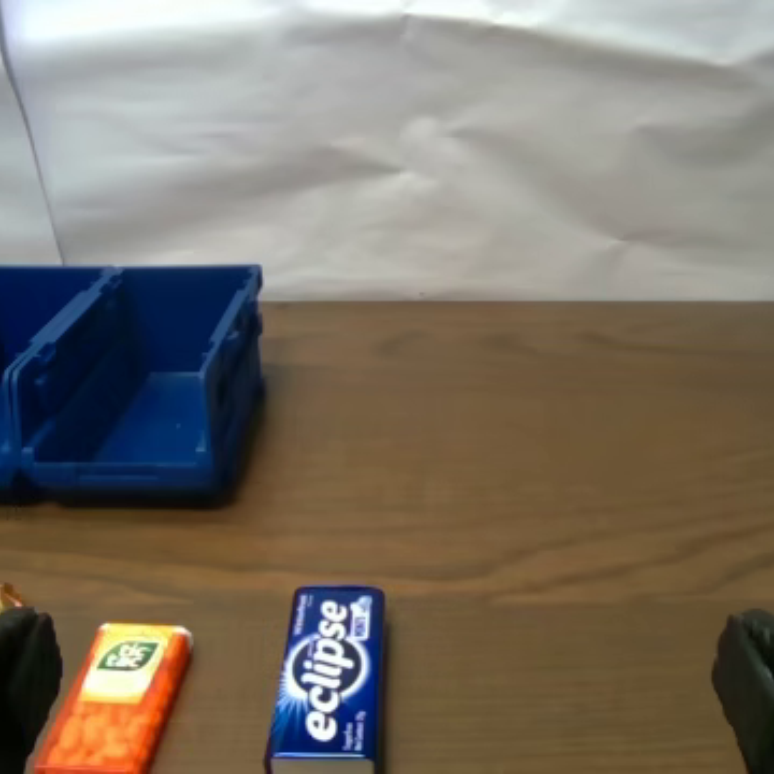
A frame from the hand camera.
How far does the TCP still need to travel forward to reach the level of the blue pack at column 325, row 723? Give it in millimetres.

86 mm.

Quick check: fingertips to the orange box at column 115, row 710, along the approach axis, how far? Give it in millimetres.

97 mm.

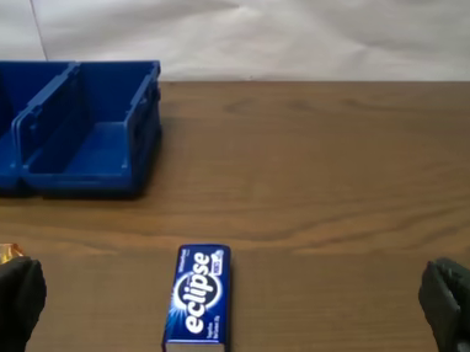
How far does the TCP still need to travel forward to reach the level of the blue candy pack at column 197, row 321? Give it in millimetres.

87 mm.

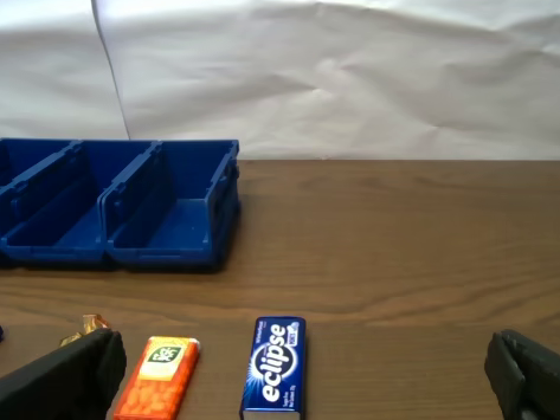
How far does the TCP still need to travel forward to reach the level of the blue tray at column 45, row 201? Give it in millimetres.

282 mm.

